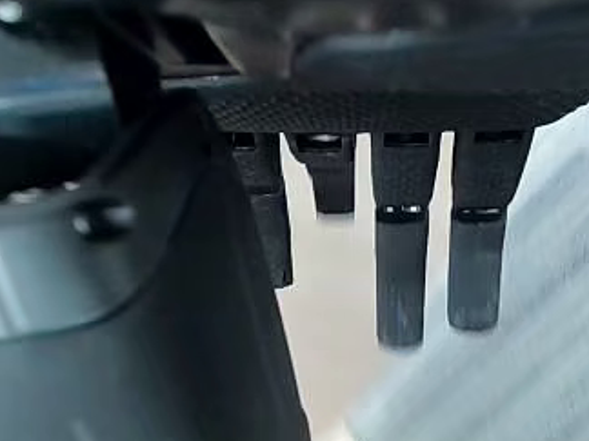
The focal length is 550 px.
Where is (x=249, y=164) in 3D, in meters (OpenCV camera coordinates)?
(-0.009, -0.011, 0.115)

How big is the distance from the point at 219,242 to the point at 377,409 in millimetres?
710

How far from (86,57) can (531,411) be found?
63.3 cm

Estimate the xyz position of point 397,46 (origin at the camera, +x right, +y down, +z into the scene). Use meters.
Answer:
(0.010, -0.017, 0.055)

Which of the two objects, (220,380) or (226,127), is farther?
(226,127)

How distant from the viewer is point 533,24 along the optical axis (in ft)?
0.167

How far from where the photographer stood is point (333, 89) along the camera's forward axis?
0.224 feet

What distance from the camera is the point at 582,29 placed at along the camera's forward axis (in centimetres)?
5.2

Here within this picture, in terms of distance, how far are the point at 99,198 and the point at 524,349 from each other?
2.071 feet

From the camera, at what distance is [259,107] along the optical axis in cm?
7.7

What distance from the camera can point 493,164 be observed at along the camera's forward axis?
0.116 m

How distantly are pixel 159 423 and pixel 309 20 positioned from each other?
39mm

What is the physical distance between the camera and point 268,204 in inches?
4.98

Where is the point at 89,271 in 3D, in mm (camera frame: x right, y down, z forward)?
(-16, 4, 46)

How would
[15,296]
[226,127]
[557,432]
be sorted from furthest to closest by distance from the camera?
[557,432] → [226,127] → [15,296]

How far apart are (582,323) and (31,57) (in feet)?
2.028

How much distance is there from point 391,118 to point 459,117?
0.010 meters

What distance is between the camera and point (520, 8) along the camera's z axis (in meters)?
0.049

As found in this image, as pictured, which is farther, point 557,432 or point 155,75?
point 557,432

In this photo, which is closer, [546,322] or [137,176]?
[137,176]

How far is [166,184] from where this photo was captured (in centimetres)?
5.2

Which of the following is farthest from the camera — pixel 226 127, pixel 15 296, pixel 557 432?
pixel 557 432

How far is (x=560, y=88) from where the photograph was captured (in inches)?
2.45
